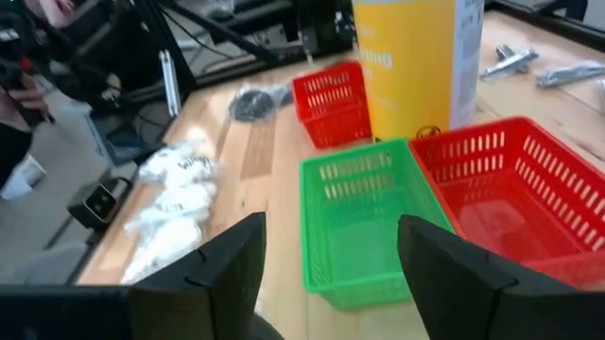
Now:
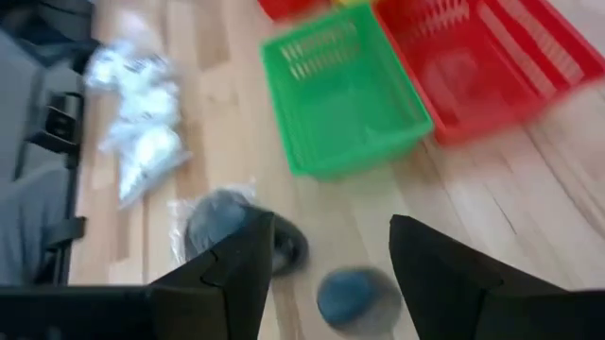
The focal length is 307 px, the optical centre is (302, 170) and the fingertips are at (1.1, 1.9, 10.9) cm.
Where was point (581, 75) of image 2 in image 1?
out of view
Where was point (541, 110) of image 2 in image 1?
[593, 265]
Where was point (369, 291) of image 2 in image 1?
out of view
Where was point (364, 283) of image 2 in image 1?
out of view
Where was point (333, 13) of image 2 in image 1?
[371, 145]
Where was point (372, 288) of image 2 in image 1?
out of view
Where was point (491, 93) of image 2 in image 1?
[534, 243]
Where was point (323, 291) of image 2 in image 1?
out of view
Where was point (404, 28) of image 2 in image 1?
[439, 168]
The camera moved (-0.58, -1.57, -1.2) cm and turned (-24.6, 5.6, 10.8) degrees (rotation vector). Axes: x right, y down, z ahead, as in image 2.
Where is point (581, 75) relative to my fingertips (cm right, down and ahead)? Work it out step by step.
In image 1: out of view, so can't triangulate
Depth: about 21.7 cm
Right of the camera: about 19.9 cm
Down from the camera: about -6.8 cm
Offset = (right, down, depth) - fingertips = (19.9, -6.8, 21.7) - (1.1, 1.9, 10.9) = (18.8, -8.7, 10.8) cm
Between the fingers? no
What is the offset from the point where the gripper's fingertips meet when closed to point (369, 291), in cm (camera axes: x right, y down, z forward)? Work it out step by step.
In image 1: out of view, so can't triangulate
Depth: about 14.8 cm
Right of the camera = (x - centre x) * depth / focal length = (369 - 302) * 14.8 / 307 = 3.2 cm
Down from the camera = (y - centre y) * depth / focal length = (291 - 170) * 14.8 / 307 = 5.8 cm
Offset = (right, down, depth) - fingertips = (3.2, 5.8, 14.8) - (1.1, 1.9, 10.9) = (2.1, 3.9, 3.9) cm
Between the fingers? no
